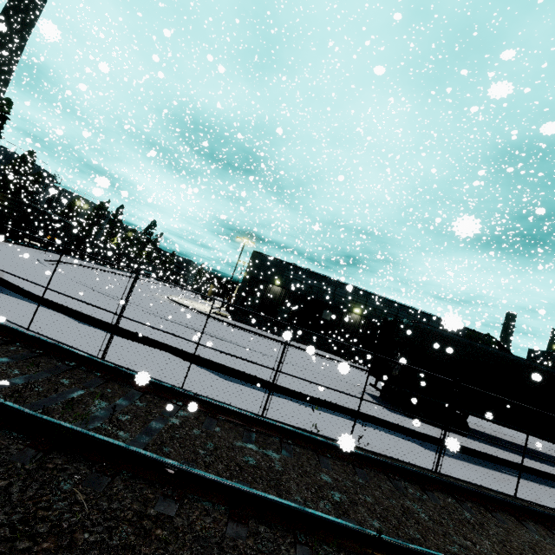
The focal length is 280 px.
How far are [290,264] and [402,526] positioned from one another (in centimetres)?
2752

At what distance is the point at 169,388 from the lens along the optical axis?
5.00 m

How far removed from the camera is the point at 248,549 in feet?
8.23

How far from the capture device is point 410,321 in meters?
11.5

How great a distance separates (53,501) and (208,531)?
4.43 feet

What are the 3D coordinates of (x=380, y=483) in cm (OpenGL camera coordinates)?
(171, -344, -463)

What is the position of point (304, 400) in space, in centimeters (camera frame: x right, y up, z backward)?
(88, -393, -889)

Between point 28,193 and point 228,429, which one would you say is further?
point 28,193

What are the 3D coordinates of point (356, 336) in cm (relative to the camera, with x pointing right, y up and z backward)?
(886, -663, -3098)

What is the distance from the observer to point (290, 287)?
3066 cm

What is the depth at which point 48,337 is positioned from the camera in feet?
20.5

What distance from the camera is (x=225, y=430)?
461 cm

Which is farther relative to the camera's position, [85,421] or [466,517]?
[466,517]

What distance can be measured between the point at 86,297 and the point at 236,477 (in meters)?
12.4

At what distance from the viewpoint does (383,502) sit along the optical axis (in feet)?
13.4

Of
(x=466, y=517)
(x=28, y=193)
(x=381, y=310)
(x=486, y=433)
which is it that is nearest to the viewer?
(x=466, y=517)

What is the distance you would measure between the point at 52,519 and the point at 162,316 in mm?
12794

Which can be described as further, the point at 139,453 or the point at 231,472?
the point at 231,472

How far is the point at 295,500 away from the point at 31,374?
14.1ft

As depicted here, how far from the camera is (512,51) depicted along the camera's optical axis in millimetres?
3561

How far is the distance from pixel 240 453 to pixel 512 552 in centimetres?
409

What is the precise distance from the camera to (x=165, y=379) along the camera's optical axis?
20.9 feet

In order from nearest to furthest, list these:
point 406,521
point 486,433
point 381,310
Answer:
point 406,521
point 486,433
point 381,310
